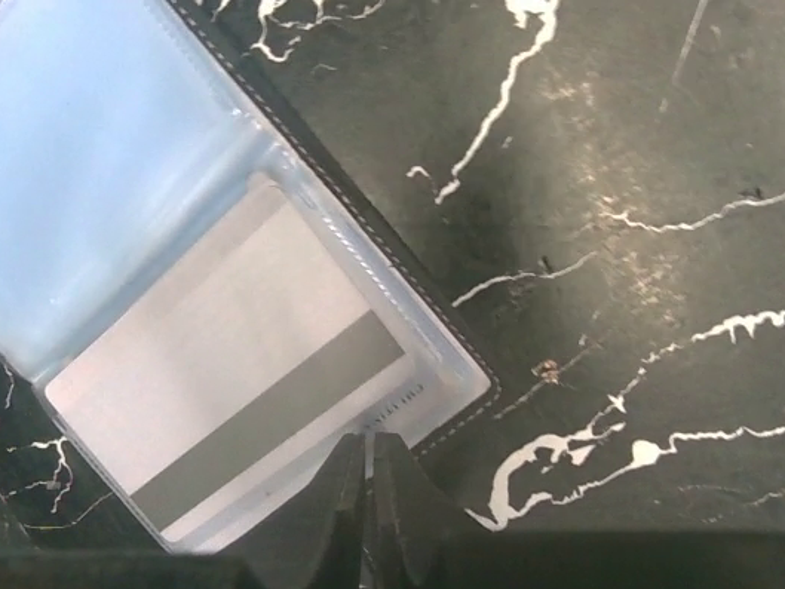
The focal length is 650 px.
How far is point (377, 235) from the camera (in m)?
0.153
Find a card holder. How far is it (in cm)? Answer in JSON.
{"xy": [85, 169], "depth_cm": 15.0}
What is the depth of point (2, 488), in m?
0.194
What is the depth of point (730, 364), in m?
0.149
